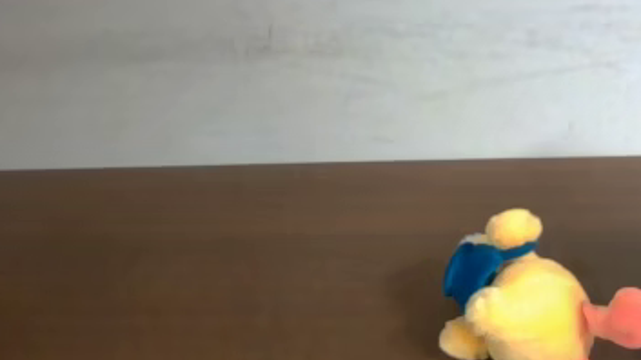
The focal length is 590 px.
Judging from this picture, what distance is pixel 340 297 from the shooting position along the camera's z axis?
0.416 meters

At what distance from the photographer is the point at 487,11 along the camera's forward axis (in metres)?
0.553

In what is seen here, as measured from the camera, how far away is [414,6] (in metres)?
0.559

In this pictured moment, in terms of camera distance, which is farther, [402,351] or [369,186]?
[369,186]

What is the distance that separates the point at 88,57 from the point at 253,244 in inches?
11.21

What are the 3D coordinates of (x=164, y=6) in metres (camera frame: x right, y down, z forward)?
(-0.150, -0.166, 0.591)

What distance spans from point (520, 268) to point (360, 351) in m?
0.112

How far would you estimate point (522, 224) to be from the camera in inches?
13.17

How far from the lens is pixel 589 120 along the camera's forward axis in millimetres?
583

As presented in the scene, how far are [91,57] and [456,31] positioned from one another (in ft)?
1.201

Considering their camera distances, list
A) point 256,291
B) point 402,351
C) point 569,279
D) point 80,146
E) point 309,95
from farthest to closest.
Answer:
point 80,146 → point 309,95 → point 256,291 → point 402,351 → point 569,279

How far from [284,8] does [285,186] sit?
0.169 m

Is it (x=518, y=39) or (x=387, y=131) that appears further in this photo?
(x=387, y=131)

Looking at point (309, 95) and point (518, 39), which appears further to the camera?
point (309, 95)

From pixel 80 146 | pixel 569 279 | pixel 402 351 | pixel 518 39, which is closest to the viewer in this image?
pixel 569 279

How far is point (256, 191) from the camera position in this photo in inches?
23.00

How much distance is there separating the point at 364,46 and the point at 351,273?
243 millimetres

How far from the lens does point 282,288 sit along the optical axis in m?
0.432

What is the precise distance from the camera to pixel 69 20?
0.610m

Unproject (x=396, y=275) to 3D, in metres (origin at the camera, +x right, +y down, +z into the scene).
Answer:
(0.057, 0.071, 0.434)

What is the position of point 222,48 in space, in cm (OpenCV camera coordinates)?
(-9.6, -12.8, 60.0)

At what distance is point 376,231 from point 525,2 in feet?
0.824

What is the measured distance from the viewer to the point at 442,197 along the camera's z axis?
1.783 ft
